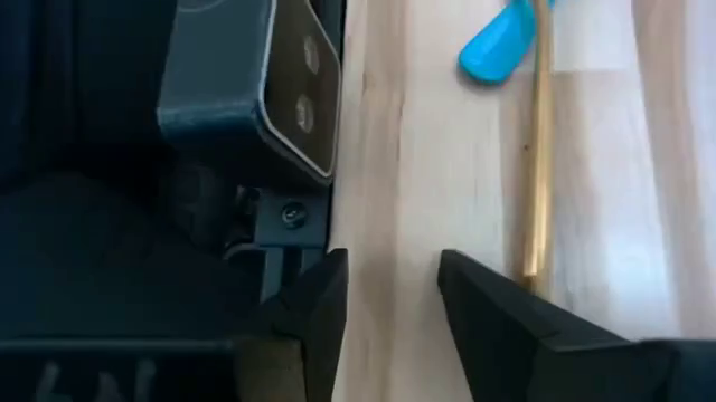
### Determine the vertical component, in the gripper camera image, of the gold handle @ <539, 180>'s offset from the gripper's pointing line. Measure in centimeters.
Up by 2.7cm

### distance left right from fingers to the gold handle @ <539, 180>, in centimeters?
Right by 3.6cm

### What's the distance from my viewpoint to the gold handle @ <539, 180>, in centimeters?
Approx. 9.5cm

